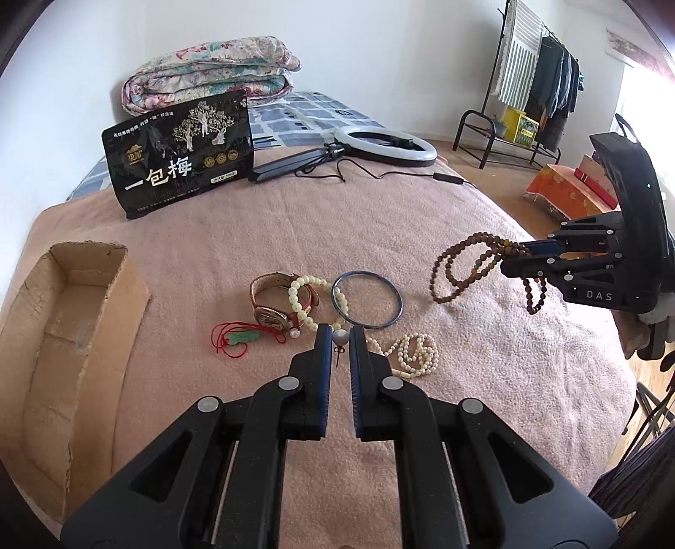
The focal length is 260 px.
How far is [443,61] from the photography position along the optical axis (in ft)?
4.467

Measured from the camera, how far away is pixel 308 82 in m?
1.271

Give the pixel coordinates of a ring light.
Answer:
(384, 145)

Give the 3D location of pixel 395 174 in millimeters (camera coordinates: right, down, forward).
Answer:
(109, -176, 471)

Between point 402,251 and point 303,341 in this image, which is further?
point 402,251

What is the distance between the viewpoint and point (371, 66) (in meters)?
1.304

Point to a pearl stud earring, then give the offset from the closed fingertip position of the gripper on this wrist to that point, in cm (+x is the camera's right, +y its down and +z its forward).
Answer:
[341,338], offset (0.2, -0.2, -1.4)

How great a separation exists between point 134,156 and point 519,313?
21.82 inches

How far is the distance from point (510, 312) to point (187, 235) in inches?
16.21

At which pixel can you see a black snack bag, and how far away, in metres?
(181, 156), 0.314 metres

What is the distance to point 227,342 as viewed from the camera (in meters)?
0.198

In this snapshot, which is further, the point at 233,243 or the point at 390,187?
the point at 390,187

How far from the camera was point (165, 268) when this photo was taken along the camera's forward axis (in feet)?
0.819

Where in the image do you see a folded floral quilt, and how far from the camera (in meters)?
(211, 71), 0.707 meters

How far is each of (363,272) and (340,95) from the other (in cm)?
156.6

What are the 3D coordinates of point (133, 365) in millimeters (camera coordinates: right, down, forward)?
(-183, 88, 166)

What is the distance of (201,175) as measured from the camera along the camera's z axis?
348mm

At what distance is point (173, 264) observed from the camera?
0.255m

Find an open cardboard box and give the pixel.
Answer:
(63, 338)

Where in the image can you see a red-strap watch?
[269,304]

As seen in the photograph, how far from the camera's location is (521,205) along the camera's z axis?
126.2cm

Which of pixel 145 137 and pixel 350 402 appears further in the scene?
pixel 145 137

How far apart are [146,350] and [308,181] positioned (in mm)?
341
